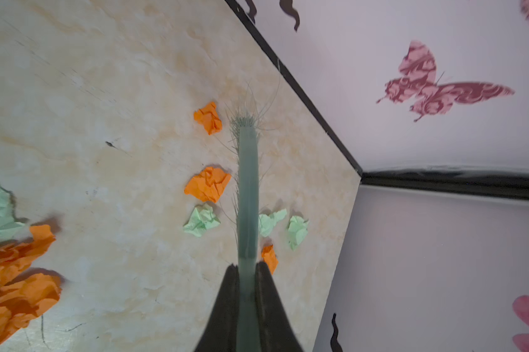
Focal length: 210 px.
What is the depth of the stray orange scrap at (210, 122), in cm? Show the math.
Actual size ≈ 4.4 cm
Opposite edges: (203, 108), (215, 132)
Apparent size = √((215 − 203)² + (132 − 108)²) = 27 px
Distance from the camera = focal length × actual size ÷ apparent size = 210 × 4.4 ÷ 27 = 34.2 cm
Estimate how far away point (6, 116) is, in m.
0.21
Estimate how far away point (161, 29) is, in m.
0.30
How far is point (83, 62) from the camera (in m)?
0.25
